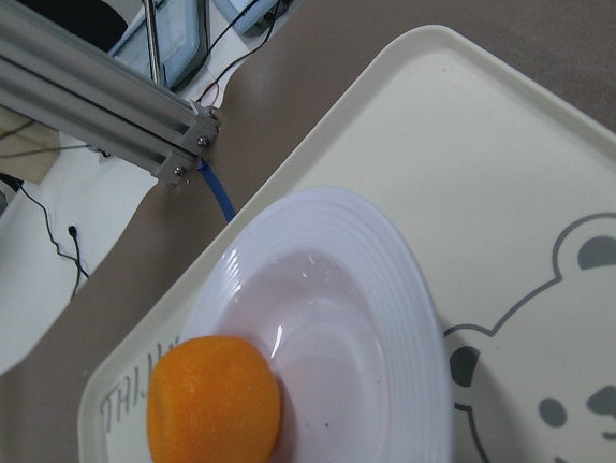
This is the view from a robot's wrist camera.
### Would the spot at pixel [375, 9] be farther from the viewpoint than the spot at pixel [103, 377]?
no

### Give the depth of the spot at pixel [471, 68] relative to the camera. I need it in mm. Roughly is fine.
about 262 mm

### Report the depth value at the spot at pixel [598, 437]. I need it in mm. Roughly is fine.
about 173 mm

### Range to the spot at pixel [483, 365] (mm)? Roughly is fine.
about 208 mm

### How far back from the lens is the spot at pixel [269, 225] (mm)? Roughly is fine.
about 217 mm

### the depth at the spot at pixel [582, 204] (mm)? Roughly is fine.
about 203 mm

